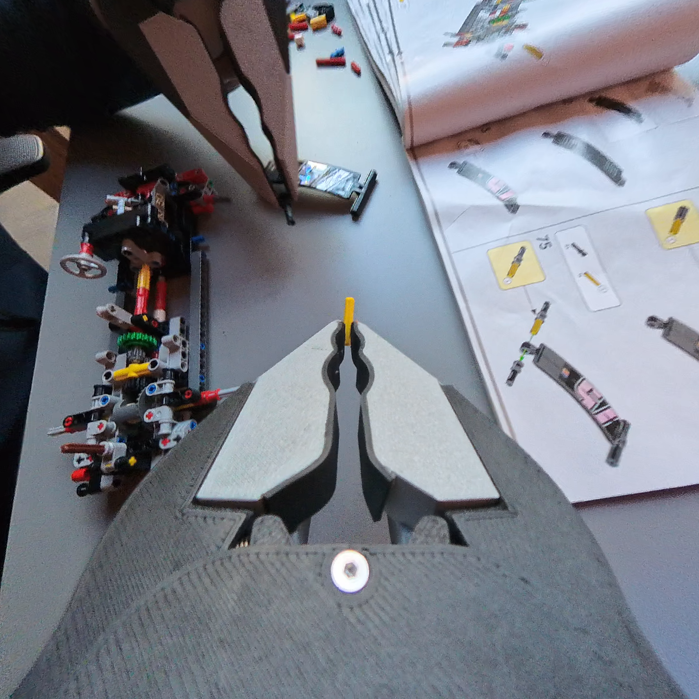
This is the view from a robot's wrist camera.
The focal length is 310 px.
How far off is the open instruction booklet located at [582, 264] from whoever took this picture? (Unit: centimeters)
18.8

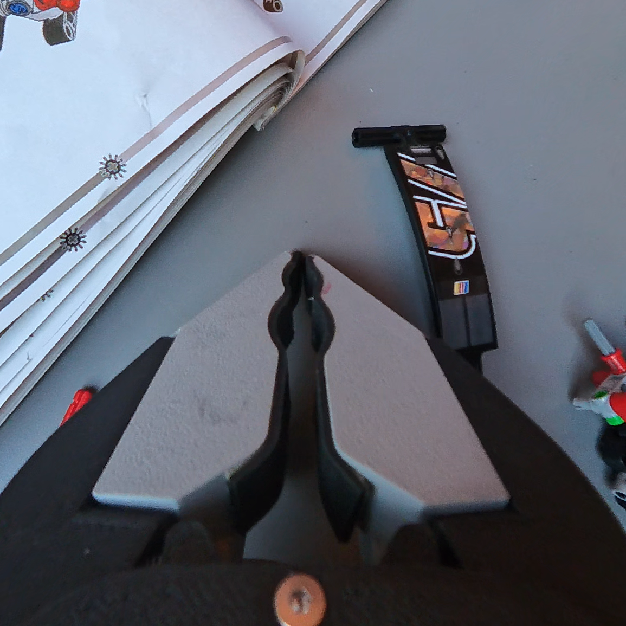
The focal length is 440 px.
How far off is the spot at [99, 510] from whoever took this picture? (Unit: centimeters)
6.4

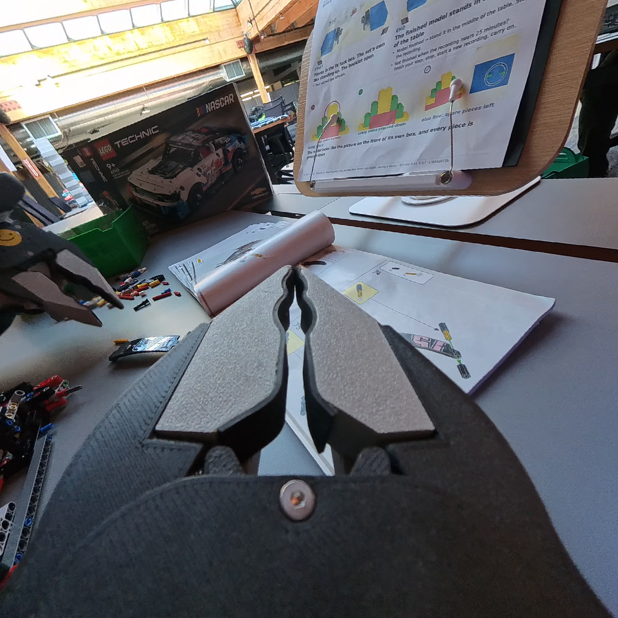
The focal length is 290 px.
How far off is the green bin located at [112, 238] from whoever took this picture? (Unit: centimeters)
57.5

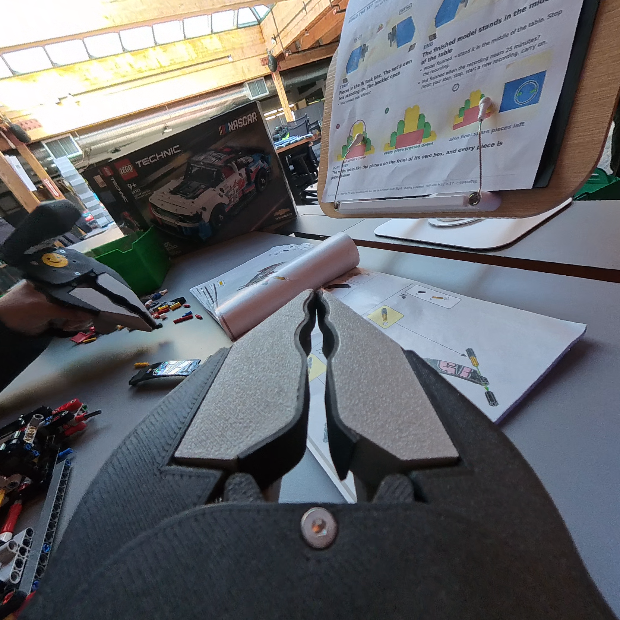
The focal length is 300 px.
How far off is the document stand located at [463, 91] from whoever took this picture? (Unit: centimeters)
29.8

